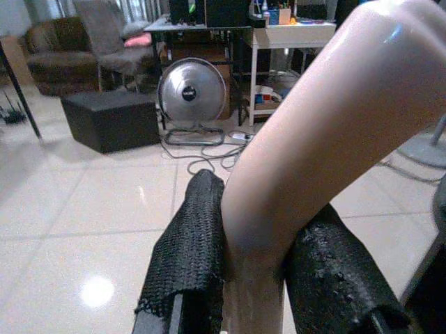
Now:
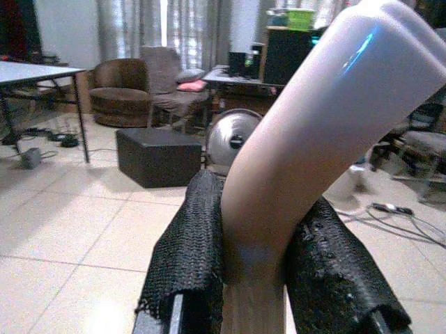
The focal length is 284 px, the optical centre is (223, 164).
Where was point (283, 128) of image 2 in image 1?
moved
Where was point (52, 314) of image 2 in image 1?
[25, 285]
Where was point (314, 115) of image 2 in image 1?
moved
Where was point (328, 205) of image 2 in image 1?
on the gripper
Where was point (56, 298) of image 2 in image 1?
[26, 270]
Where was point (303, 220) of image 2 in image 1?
on the gripper
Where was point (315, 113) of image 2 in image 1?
moved
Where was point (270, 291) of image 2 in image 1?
on the gripper
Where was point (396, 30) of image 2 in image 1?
moved
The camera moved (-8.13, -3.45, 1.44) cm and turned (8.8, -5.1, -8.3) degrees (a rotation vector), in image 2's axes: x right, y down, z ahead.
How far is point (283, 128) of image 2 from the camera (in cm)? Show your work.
Same point in image 1: it moved, so can't triangulate
Depth: about 6.3 cm
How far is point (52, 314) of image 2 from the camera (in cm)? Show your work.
Same point in image 1: (25, 285)
Lens distortion: small
With the camera's turn undone = (25, 285) rotated by (-8.8, 5.1, 8.3) degrees = (30, 301)
Disparity in x = 30 - 52 = -22 px
Pixels from centre = 30 - 223 = -193 px
Depth = (focal length * move right - pixels from centre * move ahead) / disparity = (284 * (-8.13) - (-193) * 1.44) / (-22) = (-2308.92 - (-277.92)) / (-22) = -2031 / (-22) = 92.3 cm
